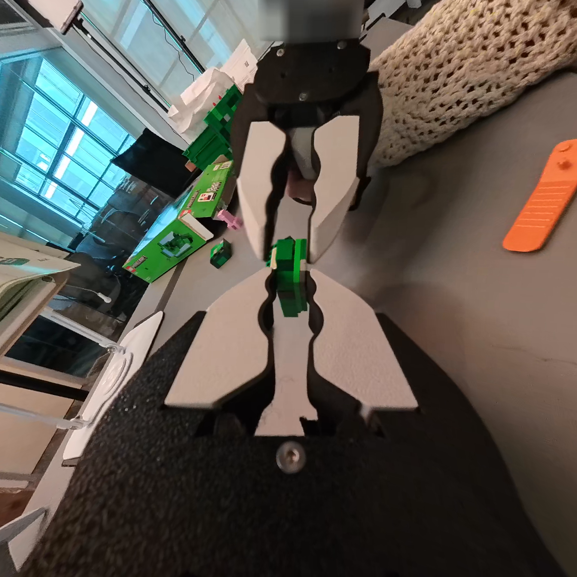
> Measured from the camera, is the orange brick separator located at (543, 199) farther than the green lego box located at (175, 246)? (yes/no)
no
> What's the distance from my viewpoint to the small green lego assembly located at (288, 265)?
approximately 13.7 cm
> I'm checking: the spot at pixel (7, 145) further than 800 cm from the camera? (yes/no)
no
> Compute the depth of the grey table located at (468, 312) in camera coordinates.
approximately 13.2 cm
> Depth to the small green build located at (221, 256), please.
approximately 38.8 cm
